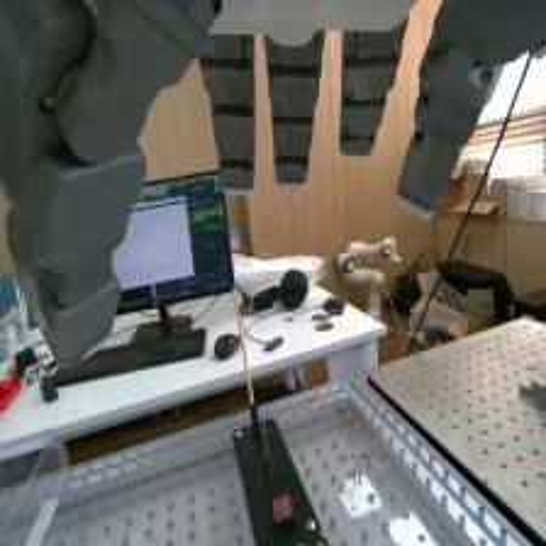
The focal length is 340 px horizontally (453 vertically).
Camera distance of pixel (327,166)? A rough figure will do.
about 280 cm
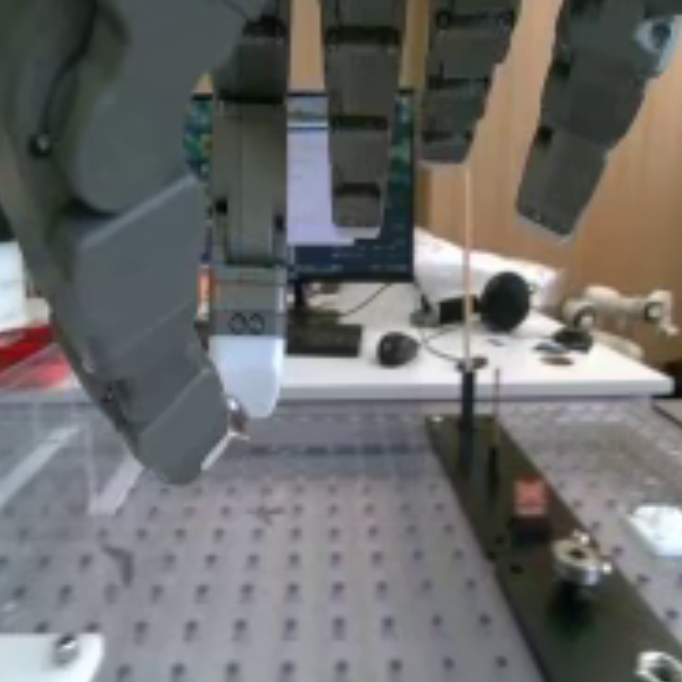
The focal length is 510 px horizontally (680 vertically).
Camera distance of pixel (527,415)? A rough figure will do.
about 49 cm
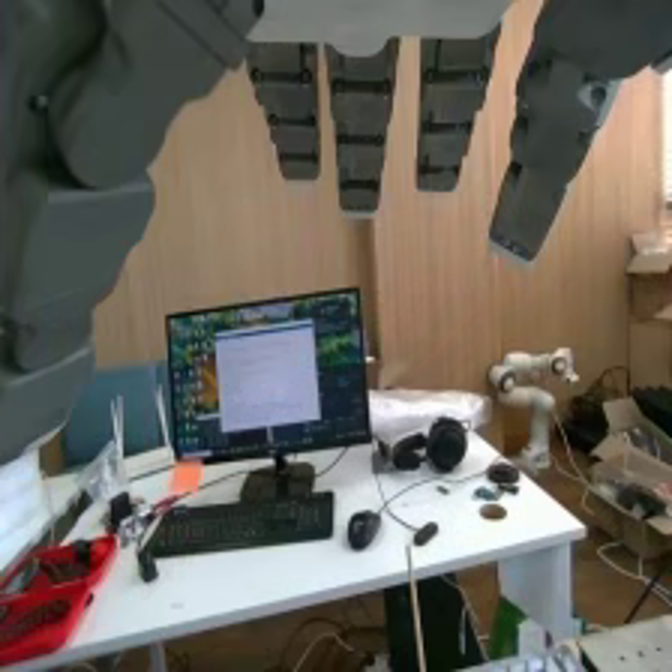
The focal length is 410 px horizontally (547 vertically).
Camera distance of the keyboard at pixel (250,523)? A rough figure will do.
about 98 cm
